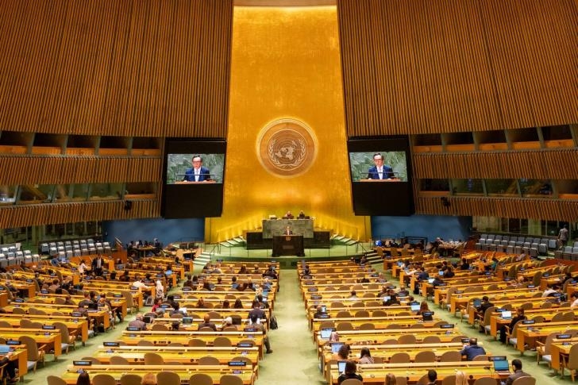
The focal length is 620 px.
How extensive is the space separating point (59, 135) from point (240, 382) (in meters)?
19.7

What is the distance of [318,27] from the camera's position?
99.0 ft

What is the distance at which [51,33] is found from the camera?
2259 centimetres

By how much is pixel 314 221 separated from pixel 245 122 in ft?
19.5

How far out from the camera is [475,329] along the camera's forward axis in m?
15.1

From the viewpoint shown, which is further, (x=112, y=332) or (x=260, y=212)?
(x=260, y=212)

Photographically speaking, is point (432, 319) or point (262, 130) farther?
point (262, 130)

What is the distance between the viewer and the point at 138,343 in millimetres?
10617

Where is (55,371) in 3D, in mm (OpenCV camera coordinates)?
(-4365, 3361, 11617)

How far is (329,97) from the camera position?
30.5 meters

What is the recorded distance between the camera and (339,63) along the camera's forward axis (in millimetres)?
30391

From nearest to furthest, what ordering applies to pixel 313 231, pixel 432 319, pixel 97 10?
pixel 432 319 < pixel 97 10 < pixel 313 231

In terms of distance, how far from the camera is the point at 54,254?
25109 millimetres

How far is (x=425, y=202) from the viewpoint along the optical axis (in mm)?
27234

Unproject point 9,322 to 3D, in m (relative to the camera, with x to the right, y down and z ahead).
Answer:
(-5.70, 2.65, 12.64)

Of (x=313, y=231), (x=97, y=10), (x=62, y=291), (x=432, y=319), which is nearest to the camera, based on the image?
(x=432, y=319)

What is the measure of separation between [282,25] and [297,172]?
23.7ft

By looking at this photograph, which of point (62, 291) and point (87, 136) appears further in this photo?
point (87, 136)

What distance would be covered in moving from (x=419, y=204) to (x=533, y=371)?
16.3 meters

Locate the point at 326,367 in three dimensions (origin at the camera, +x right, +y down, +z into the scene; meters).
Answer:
(0.60, 2.80, 9.91)

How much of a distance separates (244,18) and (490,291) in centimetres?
1930

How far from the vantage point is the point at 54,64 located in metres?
22.9

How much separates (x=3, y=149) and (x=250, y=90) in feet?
39.3
